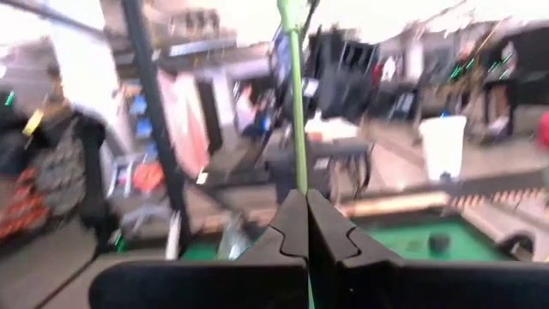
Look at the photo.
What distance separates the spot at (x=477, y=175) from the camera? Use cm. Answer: 310.2
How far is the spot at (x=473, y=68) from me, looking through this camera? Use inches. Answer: 168.1
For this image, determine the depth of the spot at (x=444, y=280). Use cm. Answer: 3.4
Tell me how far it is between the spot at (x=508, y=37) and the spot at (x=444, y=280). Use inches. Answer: 214.1
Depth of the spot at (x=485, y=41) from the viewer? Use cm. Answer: 412.7
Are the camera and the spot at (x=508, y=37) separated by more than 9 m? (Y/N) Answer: N
